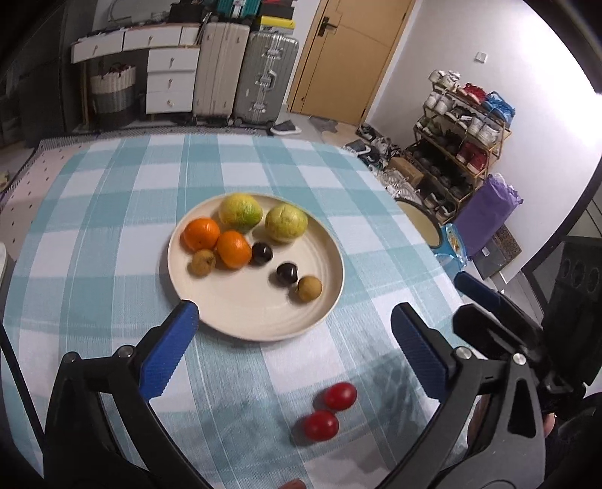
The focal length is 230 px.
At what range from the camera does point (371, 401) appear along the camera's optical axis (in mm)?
187

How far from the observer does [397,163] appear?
1510mm

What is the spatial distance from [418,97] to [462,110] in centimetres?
68.9

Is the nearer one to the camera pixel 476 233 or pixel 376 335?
pixel 376 335

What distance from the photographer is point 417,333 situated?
0.255ft

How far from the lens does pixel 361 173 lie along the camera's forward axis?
0.513 m

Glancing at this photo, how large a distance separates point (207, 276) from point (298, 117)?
2.131 m

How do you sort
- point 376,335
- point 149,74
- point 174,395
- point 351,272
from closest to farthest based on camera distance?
point 174,395, point 376,335, point 351,272, point 149,74

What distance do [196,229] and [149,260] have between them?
0.071m

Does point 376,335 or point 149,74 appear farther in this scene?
point 149,74

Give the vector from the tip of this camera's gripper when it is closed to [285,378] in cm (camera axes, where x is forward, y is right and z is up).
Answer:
(5.7, -0.9, -10.1)

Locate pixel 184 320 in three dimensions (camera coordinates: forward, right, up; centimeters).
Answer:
(8.9, -4.9, -3.8)

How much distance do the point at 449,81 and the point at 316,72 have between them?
1.212 m

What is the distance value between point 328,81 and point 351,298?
2277mm

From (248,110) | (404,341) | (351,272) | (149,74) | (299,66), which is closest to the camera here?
(404,341)

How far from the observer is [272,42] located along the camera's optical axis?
1.102m

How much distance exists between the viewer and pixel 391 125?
2.052m

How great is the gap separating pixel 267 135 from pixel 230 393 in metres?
1.611

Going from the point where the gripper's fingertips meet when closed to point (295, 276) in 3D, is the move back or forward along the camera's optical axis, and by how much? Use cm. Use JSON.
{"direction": "forward", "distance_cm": 11.6}

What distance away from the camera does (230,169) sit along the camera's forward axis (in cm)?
38.2

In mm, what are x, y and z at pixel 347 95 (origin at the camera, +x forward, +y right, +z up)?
(2058, 550, 1464)

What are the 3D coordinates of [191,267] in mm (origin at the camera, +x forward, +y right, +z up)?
(232, -113, -35)

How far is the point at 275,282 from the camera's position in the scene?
0.253 meters

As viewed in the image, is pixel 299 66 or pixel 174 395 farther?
pixel 299 66

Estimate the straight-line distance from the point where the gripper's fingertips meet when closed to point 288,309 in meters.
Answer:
0.115

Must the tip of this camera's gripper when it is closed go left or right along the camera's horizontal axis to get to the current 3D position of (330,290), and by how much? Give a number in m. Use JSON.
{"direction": "right", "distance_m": 0.041}

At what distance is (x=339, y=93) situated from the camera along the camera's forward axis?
2.028m
